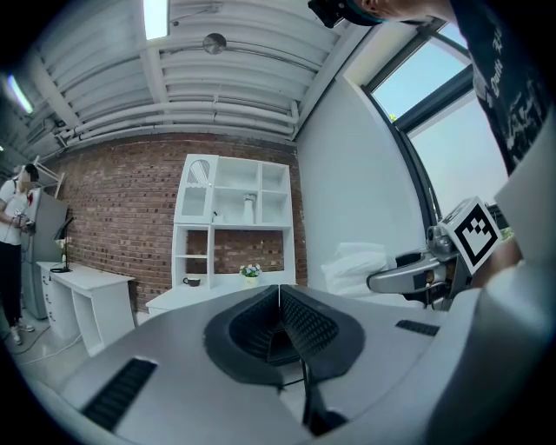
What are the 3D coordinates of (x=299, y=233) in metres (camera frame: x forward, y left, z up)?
(1.539, -0.257, -0.138)

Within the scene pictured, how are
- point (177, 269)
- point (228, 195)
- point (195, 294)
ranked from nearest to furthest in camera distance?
point (195, 294) → point (177, 269) → point (228, 195)

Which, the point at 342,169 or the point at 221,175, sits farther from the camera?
the point at 221,175

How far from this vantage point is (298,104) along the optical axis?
1.40 metres

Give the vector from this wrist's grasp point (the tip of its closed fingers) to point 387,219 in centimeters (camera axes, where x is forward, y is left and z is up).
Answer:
(54.3, -64.5, 6.7)

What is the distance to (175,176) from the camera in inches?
47.15

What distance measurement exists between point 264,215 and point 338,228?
72.1cm

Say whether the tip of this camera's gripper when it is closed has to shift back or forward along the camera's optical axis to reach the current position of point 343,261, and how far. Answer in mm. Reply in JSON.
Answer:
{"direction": "forward", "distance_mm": 72}

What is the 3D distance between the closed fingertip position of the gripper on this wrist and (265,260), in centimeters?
129.0

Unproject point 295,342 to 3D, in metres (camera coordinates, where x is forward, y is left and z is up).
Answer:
(0.077, -0.014, -0.089)

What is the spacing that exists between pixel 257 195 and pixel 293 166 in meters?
0.85

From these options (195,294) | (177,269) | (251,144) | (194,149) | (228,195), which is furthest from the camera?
(251,144)

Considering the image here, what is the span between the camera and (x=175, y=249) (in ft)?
2.75

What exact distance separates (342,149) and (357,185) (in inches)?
14.55

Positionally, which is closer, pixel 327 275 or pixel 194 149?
pixel 327 275

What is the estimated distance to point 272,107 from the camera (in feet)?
4.66

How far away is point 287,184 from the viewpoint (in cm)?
125.7

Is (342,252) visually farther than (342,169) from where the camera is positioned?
No

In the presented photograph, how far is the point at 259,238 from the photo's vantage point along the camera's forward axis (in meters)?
1.37

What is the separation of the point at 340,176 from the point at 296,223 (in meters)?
0.74

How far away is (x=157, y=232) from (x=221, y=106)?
1456 mm

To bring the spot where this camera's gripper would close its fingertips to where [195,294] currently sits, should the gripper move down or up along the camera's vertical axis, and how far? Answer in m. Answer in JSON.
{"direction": "down", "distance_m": 0.432}

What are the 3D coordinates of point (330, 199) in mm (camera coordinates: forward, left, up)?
(1157, -489, 206)

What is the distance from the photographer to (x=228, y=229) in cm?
127.9

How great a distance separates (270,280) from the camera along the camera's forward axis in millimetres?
1149

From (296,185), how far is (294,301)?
5.490 feet

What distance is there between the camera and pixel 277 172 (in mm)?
1354
